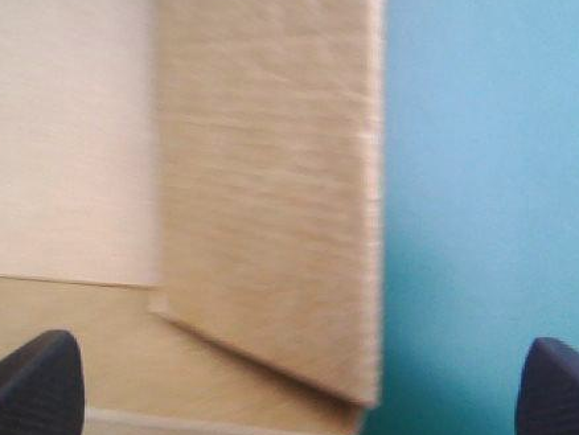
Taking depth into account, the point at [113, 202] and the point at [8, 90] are six centimetres apart.
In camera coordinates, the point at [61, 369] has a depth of eleven centimetres.
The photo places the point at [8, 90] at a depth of twenty-seven centimetres.
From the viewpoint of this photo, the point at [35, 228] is twenty-seven centimetres away.
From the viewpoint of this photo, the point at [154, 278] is twenty-seven centimetres away.
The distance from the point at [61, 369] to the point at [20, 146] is eighteen centimetres.
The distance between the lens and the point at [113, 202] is twenty-seven centimetres.
